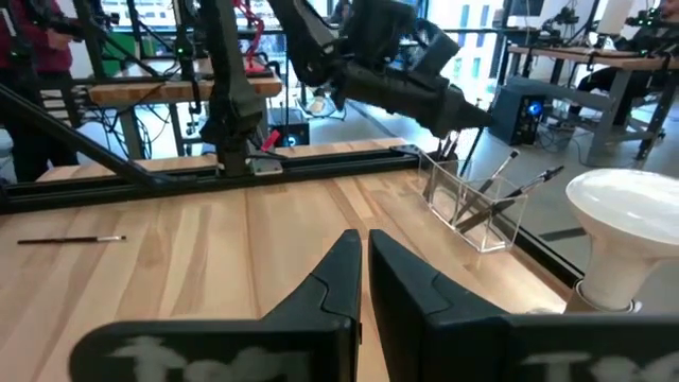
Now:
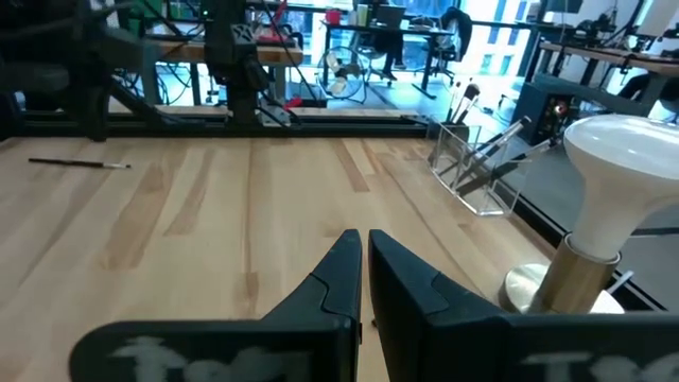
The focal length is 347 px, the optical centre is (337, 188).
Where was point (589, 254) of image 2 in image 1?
[603, 305]
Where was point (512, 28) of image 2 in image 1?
[478, 32]
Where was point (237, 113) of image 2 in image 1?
[228, 165]
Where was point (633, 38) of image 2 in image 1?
[594, 35]
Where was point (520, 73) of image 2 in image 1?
[492, 75]
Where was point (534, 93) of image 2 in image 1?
[508, 96]
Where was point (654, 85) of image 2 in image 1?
[619, 79]
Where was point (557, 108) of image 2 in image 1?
[532, 108]
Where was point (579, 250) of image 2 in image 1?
[594, 302]
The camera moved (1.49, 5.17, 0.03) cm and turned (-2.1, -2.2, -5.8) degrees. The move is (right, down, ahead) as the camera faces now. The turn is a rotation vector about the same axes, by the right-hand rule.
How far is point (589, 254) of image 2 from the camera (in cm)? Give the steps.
Match in image 1: (603, 305)
Lens distortion: small
Without the rotation = (603, 305) rotated by (2.1, 2.2, 5.8) degrees = (608, 322)
Parallax in y = 322 − 254 = 68 px
Pixels from centre = 322 − 188 = 134 px
Depth = (focal length × move down − pixels from centre × move ahead) / parallax = (347 × 5.17 − 134 × 0.03) / 68 = (1793.99 − 4.02) / 68 = 1789.97 / 68 = 26.3 cm
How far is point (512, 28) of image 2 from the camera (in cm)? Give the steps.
Match in image 1: (478, 32)
Lens distortion: small
Without the rotation = (478, 32) rotated by (2.1, 2.2, 5.8) degrees = (513, 30)
Parallax in y = 30 − 28 = 2 px, too small to triangulate
Estimated depth ≈ 420.5 cm
